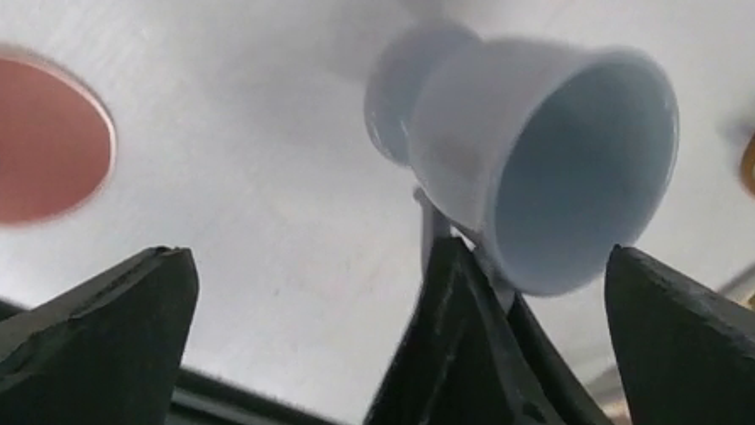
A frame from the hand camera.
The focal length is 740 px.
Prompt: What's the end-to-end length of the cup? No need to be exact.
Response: Around 12 cm, longest side.

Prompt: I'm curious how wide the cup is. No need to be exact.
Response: About 8 cm, judging by the image.

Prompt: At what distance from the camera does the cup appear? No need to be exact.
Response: Approximately 28 cm.

